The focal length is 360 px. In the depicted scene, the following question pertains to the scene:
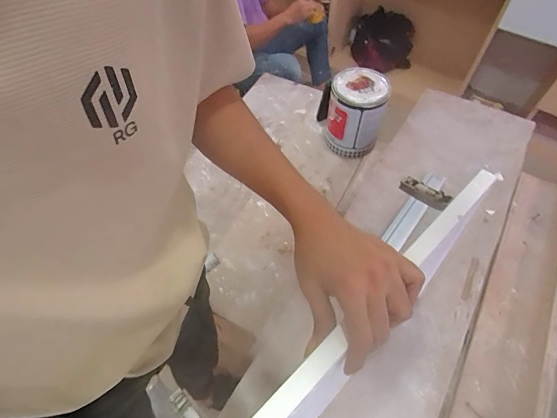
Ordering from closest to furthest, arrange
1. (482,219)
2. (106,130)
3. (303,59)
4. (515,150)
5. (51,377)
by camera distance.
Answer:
(106,130), (51,377), (482,219), (515,150), (303,59)

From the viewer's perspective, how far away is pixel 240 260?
93.9 centimetres

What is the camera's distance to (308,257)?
0.355 meters

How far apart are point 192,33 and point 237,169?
0.161m

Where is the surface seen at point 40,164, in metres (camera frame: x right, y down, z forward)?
(-0.150, -0.028, 0.229)

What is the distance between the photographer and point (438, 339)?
0.680 meters

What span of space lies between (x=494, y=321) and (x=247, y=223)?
0.618 meters

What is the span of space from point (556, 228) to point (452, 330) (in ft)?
1.110

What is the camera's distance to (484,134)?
1010 mm

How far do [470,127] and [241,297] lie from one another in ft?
2.616

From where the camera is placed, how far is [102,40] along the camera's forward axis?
0.761ft

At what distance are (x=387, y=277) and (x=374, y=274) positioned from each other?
0.052ft

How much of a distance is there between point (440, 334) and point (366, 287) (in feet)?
1.509

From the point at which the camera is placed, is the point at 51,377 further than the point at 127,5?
Yes

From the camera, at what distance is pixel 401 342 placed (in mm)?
670

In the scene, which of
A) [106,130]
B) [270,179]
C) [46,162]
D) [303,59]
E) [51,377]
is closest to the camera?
[46,162]

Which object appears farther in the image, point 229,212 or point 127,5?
point 229,212

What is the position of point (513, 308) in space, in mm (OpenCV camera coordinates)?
(465, 197, 715)

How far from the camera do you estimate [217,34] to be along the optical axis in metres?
0.378

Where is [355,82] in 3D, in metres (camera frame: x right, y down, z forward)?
(0.217, -0.358, 1.027)

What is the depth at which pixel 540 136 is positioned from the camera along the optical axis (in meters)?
2.180

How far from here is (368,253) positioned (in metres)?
0.343

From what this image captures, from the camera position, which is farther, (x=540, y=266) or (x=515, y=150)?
(x=515, y=150)
